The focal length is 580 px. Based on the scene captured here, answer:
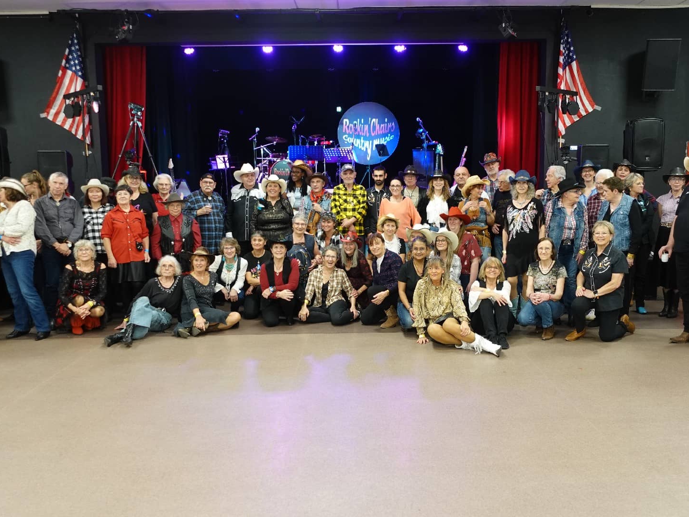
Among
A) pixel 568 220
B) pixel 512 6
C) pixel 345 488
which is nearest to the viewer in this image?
pixel 345 488

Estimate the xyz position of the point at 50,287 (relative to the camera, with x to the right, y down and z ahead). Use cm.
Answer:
(-282, 28, 568)

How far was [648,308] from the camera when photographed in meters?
6.21

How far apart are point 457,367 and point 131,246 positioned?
3347 millimetres

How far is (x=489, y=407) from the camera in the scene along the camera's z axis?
133 inches

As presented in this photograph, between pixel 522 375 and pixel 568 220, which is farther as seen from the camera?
pixel 568 220

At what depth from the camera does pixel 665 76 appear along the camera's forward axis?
25.1ft

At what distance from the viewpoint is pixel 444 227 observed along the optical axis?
6067mm

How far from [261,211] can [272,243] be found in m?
0.39

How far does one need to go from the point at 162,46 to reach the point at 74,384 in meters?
6.78

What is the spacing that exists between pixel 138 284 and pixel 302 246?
65.1 inches

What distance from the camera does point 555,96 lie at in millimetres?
7900

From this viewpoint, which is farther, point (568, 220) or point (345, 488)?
point (568, 220)

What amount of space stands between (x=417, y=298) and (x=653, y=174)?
17.0ft

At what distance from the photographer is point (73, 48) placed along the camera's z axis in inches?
320

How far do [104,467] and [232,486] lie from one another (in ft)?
2.19

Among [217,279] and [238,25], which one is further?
[238,25]

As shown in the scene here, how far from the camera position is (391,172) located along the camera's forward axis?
12.4 m

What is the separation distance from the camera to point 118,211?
5620 mm

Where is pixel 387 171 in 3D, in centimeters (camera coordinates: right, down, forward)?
(94, -188, 1234)

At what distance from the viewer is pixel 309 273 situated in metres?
5.79

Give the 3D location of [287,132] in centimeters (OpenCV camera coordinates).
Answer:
(-122, -271, 1252)

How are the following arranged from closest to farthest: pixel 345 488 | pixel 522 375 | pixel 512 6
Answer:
pixel 345 488 → pixel 522 375 → pixel 512 6
